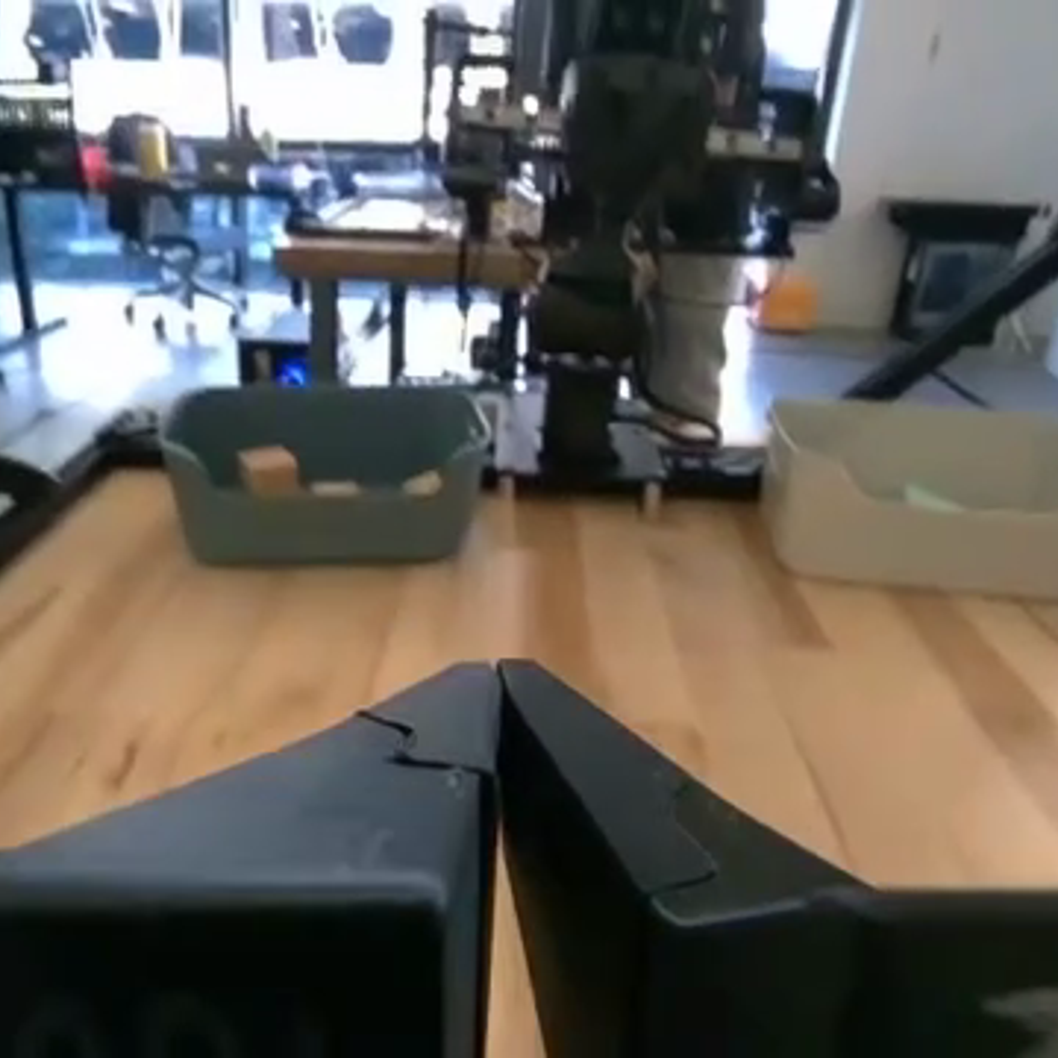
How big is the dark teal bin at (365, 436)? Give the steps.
Actual span ≈ 18.7 cm
Edges: (168, 476), (480, 476)
Span in the image = 480 - 168 = 312 px
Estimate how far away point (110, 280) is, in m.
4.642
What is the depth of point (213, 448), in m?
0.670
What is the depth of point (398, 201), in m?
2.288
